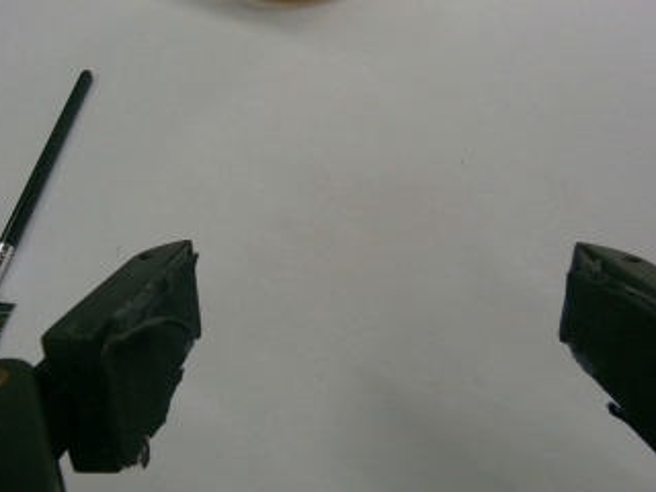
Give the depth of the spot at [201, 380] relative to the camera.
Close to 15.4 cm.
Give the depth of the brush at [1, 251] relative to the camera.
Close to 18.5 cm.
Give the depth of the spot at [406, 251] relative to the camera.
Close to 17.9 cm.
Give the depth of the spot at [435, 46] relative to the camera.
Close to 25.4 cm.
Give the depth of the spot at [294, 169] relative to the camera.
Close to 20.5 cm.
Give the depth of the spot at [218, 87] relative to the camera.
Close to 23.9 cm.
